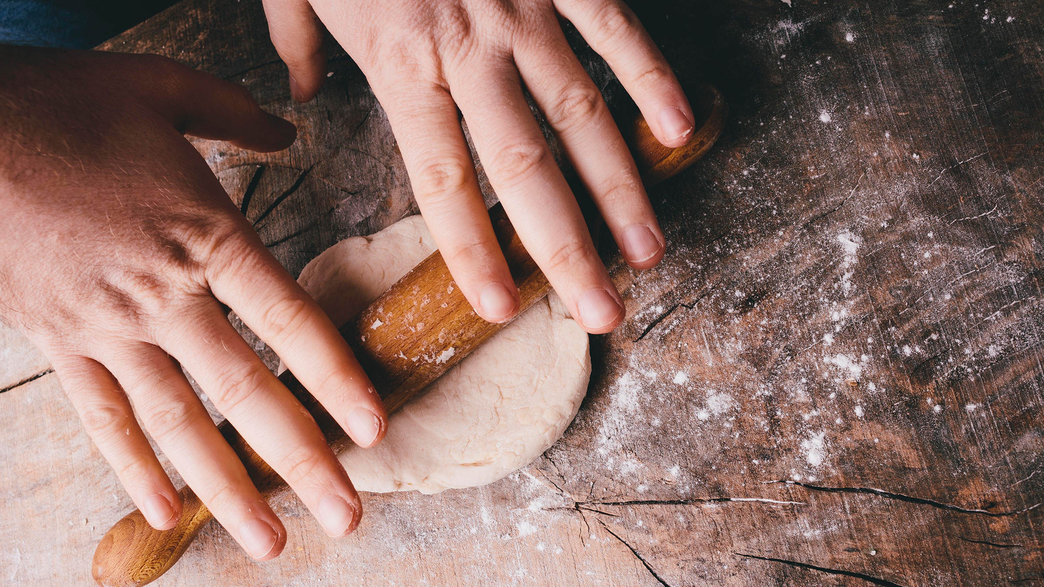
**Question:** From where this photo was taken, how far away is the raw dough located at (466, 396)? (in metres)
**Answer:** 0.220 m

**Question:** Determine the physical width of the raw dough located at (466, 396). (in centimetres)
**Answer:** 10.5 cm

